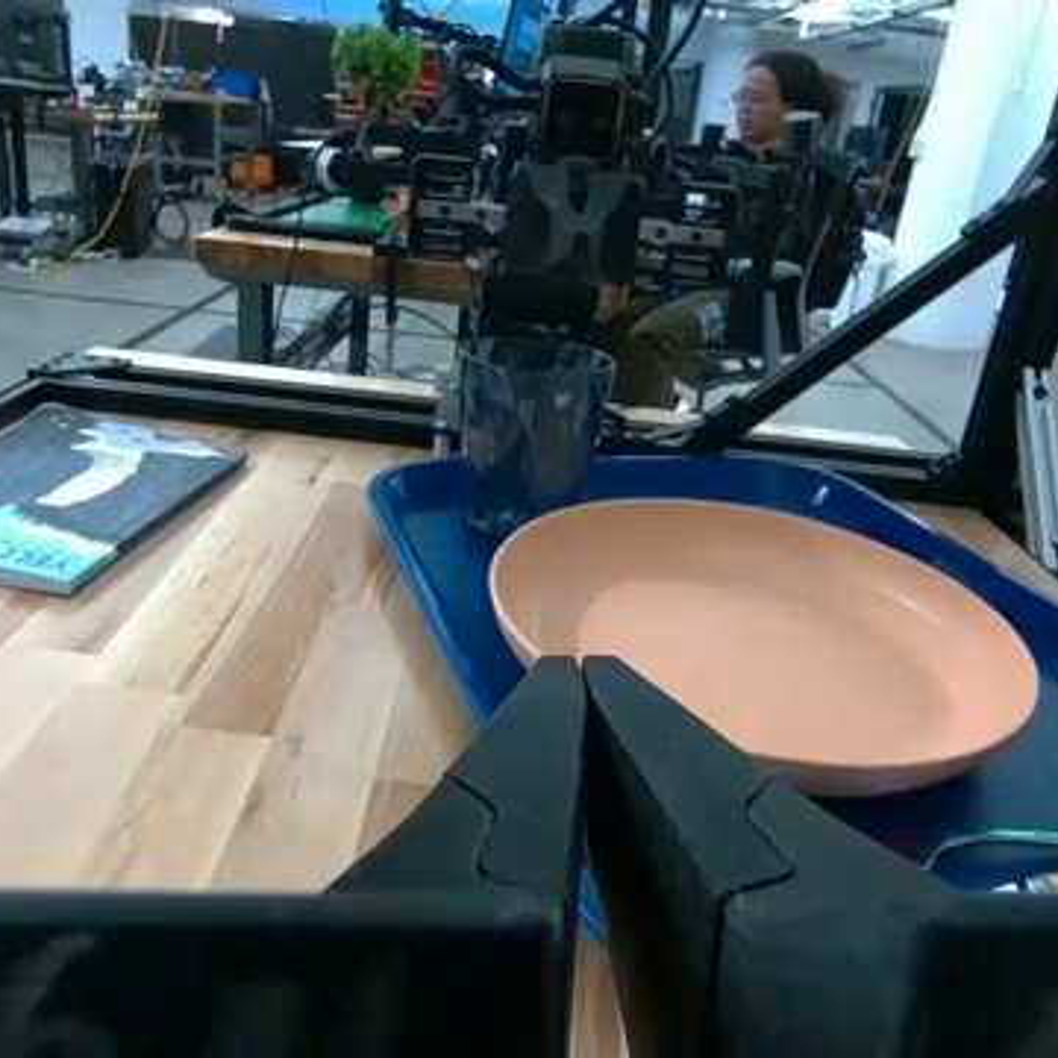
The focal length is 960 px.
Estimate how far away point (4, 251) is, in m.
4.621
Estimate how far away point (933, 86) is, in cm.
427.8
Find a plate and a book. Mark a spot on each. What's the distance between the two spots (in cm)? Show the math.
Plate: at (836, 656), depth ≈ 47.4 cm
Book: at (19, 518), depth ≈ 51.9 cm
Gap in the image plane ≈ 43.6 cm
Depth gap = 51.9 - 47.4 = 4.5 cm
Straight-line distance = √(gap in the image plane² + depth gap²) = √(43.6² + 4.5²) = 43.8 cm
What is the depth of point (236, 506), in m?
0.587
